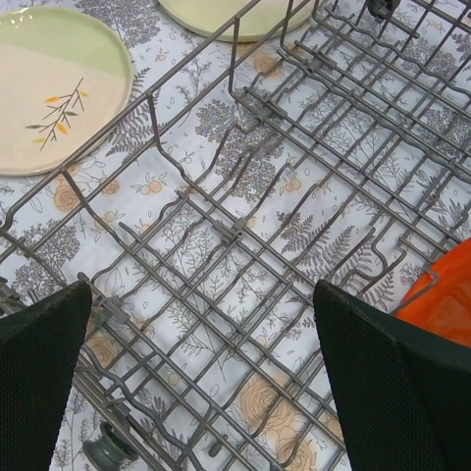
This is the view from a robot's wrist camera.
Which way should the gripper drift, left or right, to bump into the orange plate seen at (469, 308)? Right
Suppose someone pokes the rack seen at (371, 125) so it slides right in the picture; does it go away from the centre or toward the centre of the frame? Away from the centre
